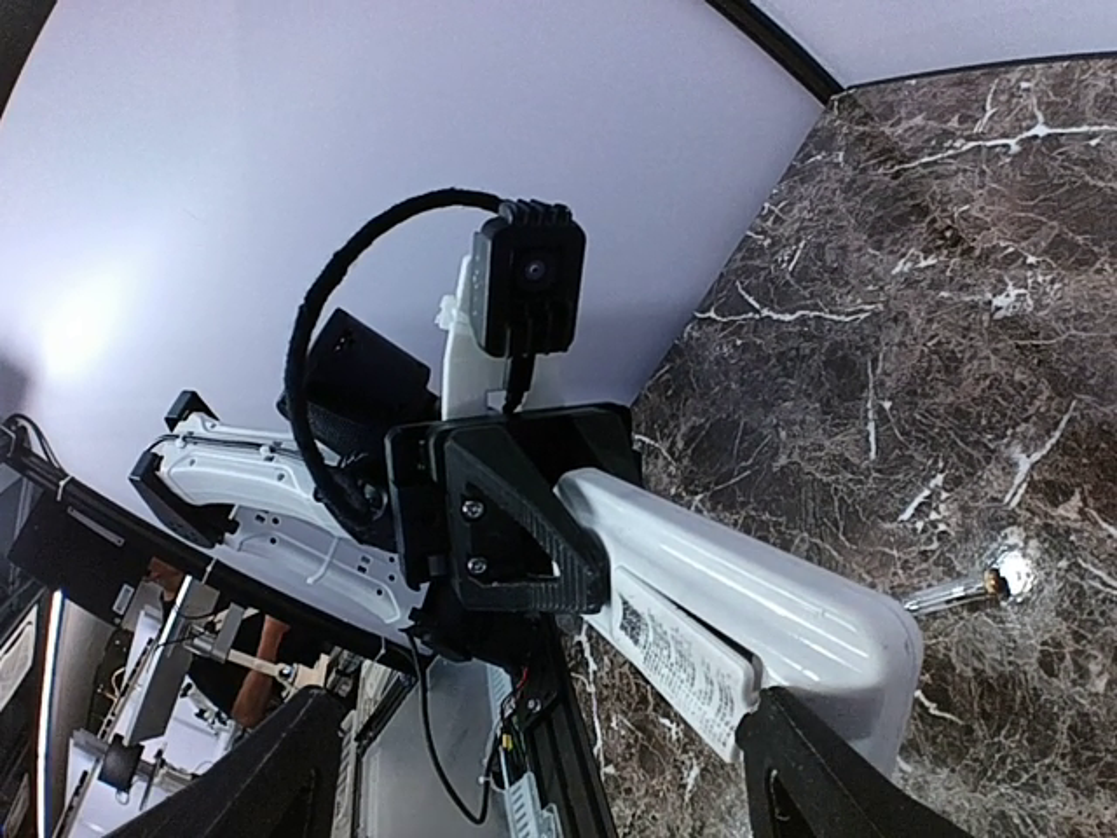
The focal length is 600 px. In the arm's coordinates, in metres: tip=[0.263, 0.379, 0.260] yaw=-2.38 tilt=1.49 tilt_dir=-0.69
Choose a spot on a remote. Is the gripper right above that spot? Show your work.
Remote: pixel (768, 603)
Where the gripper would land: (1004, 803)
Gap right in the image: about 0.033 m (measured parallel to the ground, though from here the point appears left of the landing spot)
Gap up in the image: about 0.016 m
Image right, in the arm's axes = (cos(yaw), sin(yaw)) = (cos(-2.38), sin(-2.38)) = (-0.724, -0.690)
Image up, in the arm's axes = (-sin(yaw), cos(yaw)) = (0.690, -0.724)
Move = gap right * image right + gap up * image up = 0.033 * (-0.724, -0.690) + 0.016 * (0.690, -0.724) = (-0.013, -0.034) m
Goal = tip + move = (0.263, 0.379) + (-0.013, -0.034) = (0.250, 0.345) m
Distance to move = sqrt((-0.013)^2 + (-0.034)^2) = 0.036 m
Lined up (within 0.02 m)? 0.036 >= 0.02, so no
